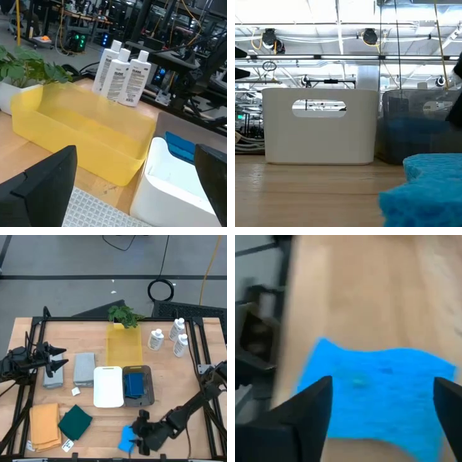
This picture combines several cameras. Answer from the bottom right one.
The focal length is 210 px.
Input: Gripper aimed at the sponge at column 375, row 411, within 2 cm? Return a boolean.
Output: false
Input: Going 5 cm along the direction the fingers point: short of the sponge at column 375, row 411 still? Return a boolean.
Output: false
